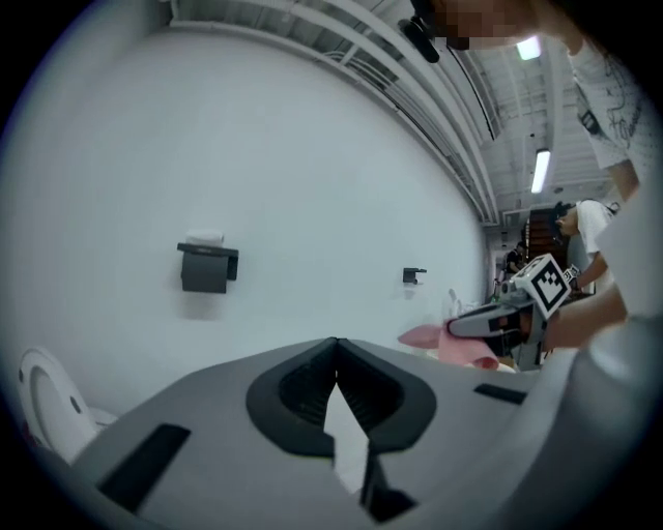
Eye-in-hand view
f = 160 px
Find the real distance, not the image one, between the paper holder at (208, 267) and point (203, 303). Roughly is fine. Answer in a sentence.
From the paper holder at (208, 267) to point (203, 303) it is 6 in.
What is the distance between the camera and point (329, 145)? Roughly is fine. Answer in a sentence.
The z-distance from the camera to point (329, 145) is 28 in.
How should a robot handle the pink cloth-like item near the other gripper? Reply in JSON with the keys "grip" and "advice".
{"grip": "gentle pinch", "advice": "Pinch a fold of the soft material and lift slowly so it doesn't snag."}
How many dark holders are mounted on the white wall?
There are two dark holders on the wall.
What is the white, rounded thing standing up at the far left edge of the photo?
It looks like a raised toilet seat or lid.
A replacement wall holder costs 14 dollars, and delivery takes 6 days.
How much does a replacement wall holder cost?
A replacement wall holder costs 14 dollars.
